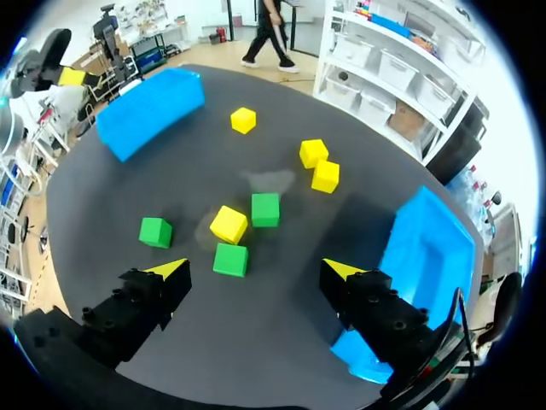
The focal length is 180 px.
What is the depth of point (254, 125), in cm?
29.1
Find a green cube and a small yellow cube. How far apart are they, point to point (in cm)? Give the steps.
Green cube: pixel (266, 204), depth ≈ 19.4 cm
Small yellow cube: pixel (243, 119), depth ≈ 26.7 cm
Offset in the image plane ≈ 13.7 cm
Depth offset = 26.7 - 19.4 = 7.3 cm
Total distance = sqrt(offset in the image plane^2 + depth offset^2) = sqrt(13.7^2 + 7.3^2) = 15.5 cm
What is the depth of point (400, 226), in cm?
18.8
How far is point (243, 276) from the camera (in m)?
0.17
